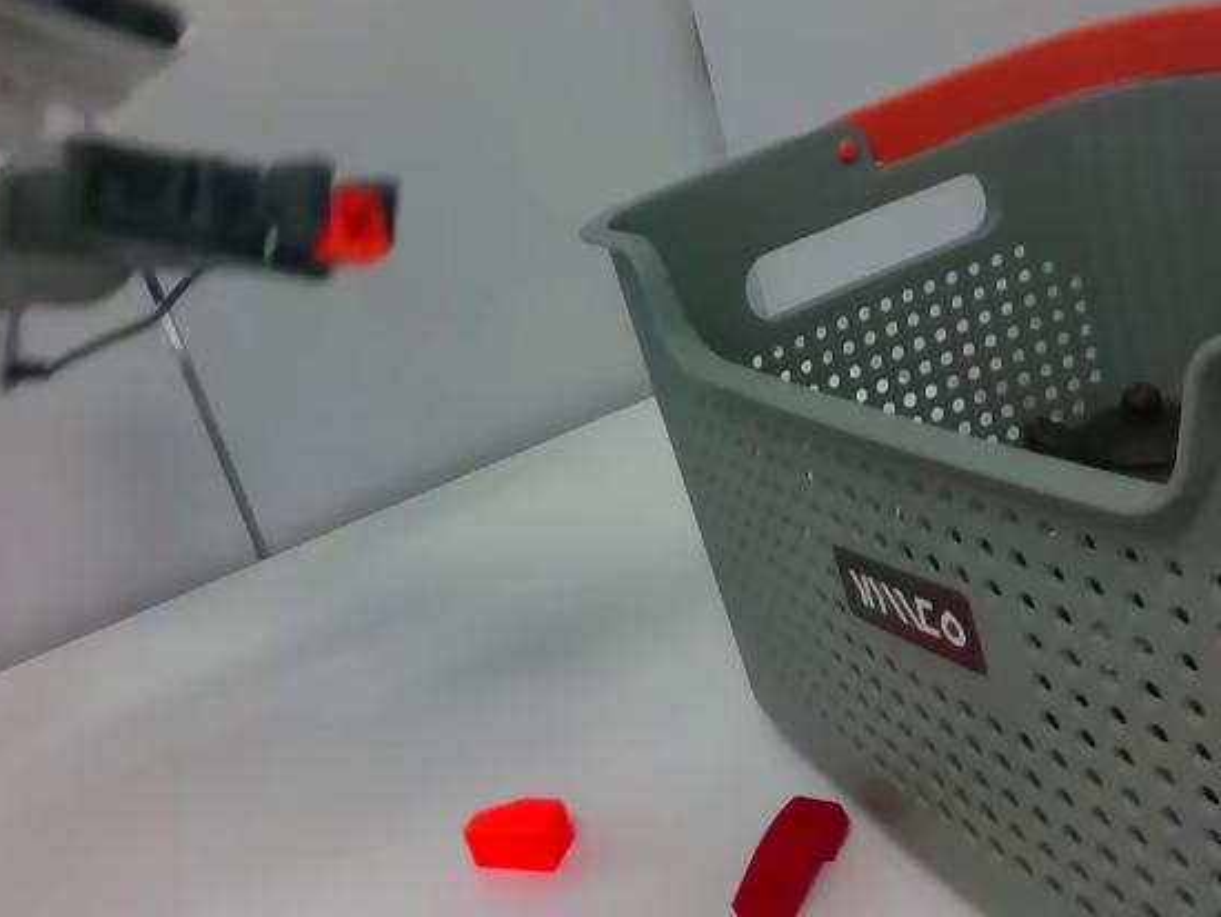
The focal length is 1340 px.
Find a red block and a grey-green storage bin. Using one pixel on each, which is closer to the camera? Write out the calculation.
Red block: pixel (527, 833), depth ≈ 47.1 cm
Grey-green storage bin: pixel (977, 618), depth ≈ 31.9 cm
Depths: 31.9 < 47.1
Closer to the camera: grey-green storage bin
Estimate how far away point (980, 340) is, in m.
0.550
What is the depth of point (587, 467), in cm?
81.7
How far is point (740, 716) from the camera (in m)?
0.519
